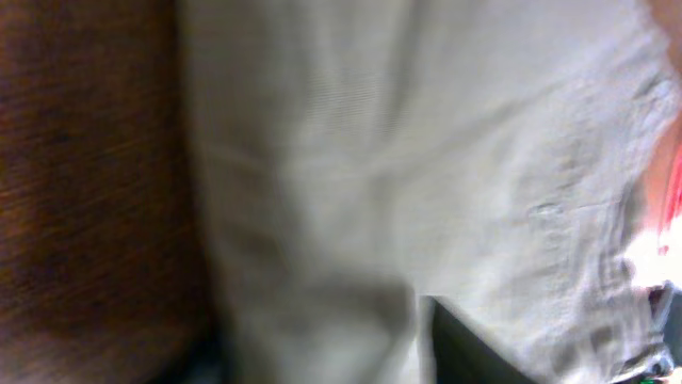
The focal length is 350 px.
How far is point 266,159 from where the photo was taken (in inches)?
3.72

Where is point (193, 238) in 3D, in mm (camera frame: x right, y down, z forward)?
(-38, 12, 88)

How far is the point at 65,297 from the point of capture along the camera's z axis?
73 mm

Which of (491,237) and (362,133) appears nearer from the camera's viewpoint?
(362,133)

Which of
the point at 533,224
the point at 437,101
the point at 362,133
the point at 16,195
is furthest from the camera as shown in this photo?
the point at 533,224

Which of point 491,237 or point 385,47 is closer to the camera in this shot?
point 385,47

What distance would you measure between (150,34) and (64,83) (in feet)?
0.064

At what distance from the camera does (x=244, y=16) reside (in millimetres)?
85

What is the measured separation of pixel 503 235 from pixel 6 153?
0.653 ft

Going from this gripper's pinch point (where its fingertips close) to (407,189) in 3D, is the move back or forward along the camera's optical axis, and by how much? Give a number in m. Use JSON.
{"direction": "forward", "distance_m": 0.038}

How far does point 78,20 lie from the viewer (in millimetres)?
67

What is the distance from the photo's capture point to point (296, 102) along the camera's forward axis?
0.324ft

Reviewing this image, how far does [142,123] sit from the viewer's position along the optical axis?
3.01 inches

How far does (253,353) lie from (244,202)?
1.51 inches

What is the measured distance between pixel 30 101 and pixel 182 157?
2.9 cm

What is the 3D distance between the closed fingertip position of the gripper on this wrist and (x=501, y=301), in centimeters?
14.4

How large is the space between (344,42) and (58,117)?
76 millimetres

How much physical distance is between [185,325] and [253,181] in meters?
0.042

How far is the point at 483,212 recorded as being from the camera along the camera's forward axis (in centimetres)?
17.1

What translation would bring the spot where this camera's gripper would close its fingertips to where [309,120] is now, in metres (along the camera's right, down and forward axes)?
(-0.009, -0.055, 0.007)

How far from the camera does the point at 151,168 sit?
79 mm

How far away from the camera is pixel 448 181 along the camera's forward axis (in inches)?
5.86

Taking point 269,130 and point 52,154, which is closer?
point 52,154

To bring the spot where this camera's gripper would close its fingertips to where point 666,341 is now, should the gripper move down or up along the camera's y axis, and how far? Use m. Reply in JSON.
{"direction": "down", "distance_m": 0.163}

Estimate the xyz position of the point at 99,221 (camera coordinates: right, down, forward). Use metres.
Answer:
(-0.053, 0.006, 0.075)

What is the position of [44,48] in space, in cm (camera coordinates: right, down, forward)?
(-5.6, -2.7, 6.4)

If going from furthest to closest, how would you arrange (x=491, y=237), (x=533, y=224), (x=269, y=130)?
(x=533, y=224), (x=491, y=237), (x=269, y=130)
